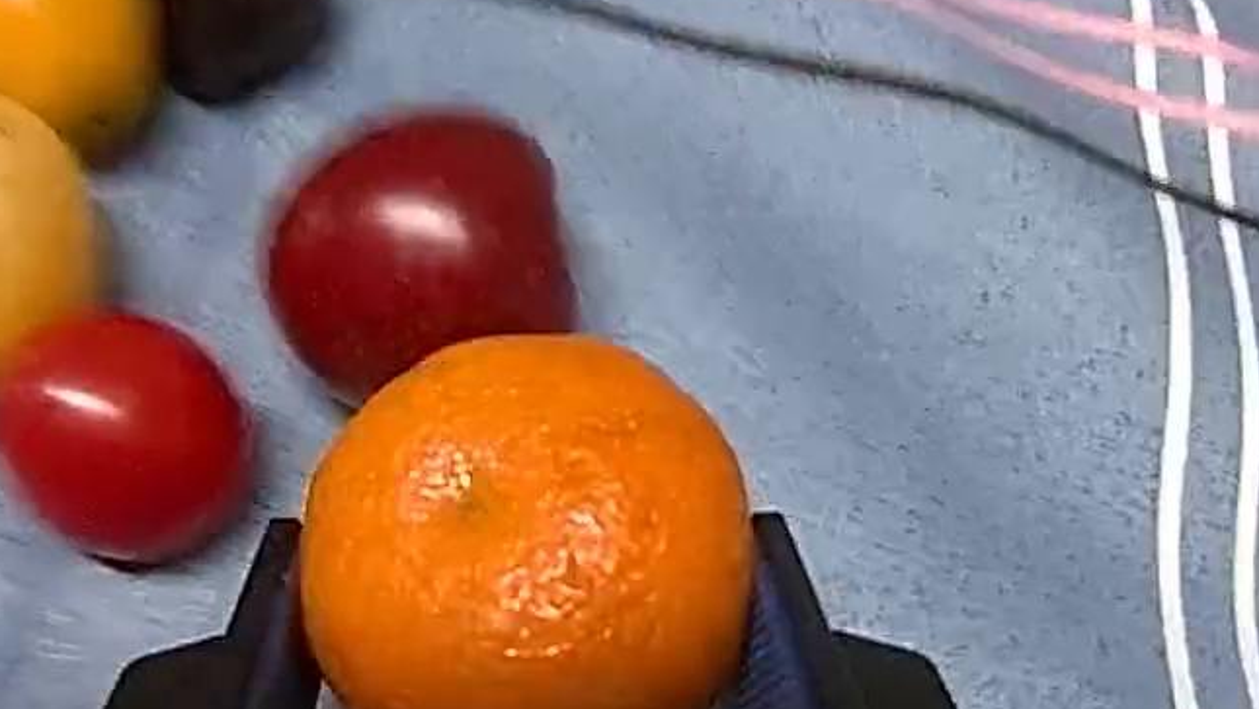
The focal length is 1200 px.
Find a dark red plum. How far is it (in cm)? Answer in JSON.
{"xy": [420, 252], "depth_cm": 13.0}
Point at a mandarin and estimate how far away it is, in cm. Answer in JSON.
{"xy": [527, 559], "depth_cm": 9.9}
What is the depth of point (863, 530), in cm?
14.4
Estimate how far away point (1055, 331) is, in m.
0.161
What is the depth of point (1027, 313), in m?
0.162
